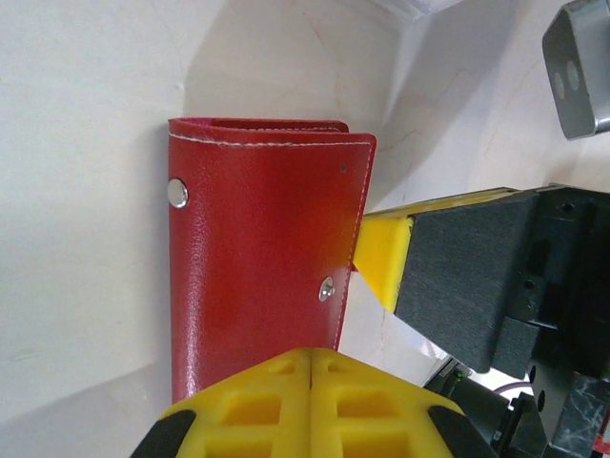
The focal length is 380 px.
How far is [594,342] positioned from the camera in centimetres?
9.9

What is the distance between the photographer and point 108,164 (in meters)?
0.08

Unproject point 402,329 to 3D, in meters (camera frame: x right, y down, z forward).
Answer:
(0.068, 0.071, 0.263)

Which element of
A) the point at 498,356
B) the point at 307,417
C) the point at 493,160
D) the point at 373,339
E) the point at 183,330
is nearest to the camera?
the point at 307,417

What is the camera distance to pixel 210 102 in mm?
96

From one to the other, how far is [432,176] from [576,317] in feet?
0.40

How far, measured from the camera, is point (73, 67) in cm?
7.1

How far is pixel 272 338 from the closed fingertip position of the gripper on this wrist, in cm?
3.0

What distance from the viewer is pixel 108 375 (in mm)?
97

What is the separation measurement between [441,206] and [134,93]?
98 mm

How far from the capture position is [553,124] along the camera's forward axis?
1.489ft

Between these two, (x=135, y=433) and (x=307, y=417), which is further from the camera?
(x=135, y=433)

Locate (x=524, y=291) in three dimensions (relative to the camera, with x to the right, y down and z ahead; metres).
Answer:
(0.069, 0.020, 0.117)

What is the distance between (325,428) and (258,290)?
54 millimetres

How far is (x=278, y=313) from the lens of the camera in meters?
0.12

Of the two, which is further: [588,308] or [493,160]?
[493,160]

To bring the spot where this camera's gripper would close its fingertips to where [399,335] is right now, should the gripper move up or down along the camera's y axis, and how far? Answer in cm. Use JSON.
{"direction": "down", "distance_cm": 4.0}

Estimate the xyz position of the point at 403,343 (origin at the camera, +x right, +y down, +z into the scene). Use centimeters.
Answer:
(7.2, 8.5, 27.5)

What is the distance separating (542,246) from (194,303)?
0.10m

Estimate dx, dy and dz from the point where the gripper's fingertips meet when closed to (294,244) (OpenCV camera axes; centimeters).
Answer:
(-0.5, -3.0, 1.9)

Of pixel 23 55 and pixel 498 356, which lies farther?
pixel 498 356

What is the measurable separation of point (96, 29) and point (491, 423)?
43.2 cm

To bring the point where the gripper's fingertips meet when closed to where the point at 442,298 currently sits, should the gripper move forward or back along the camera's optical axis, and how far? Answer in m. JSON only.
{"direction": "forward", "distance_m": 0.029}

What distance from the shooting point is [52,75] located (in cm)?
6.9

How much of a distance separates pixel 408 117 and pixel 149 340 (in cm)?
14.4

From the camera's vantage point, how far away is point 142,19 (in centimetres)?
7.8

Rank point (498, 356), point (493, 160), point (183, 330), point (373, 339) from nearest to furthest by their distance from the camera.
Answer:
1. point (183, 330)
2. point (498, 356)
3. point (373, 339)
4. point (493, 160)
